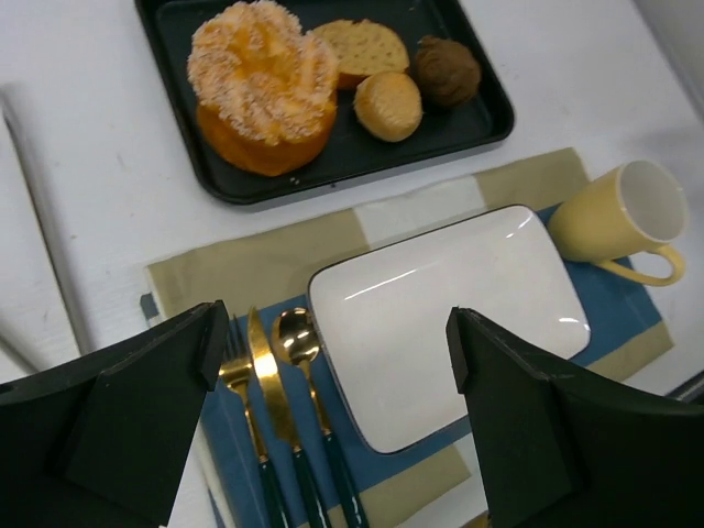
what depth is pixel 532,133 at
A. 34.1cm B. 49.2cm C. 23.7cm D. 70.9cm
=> B
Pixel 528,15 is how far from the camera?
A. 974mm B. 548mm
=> B
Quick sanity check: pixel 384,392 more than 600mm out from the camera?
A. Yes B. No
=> B
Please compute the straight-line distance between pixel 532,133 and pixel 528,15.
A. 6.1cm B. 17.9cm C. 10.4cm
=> B
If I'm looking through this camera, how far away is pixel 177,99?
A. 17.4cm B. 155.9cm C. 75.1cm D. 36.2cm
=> D
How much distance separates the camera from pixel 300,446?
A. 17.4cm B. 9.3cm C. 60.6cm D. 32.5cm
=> D
